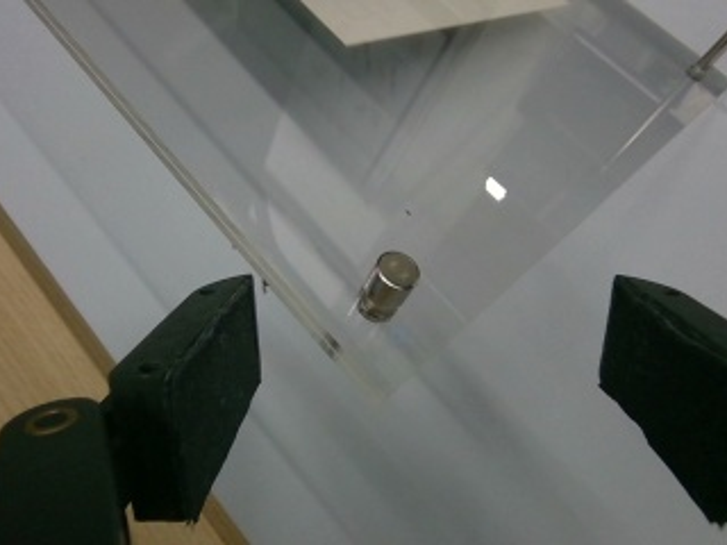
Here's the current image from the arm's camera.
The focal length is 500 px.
So which is further, point (216,185) or point (530,171)?
Point (530,171)
Let me know the depth of point (178,87). No need to be exact.
16 cm
What's the distance from my viewpoint to point (291,325)? No need to be exact.
13 cm
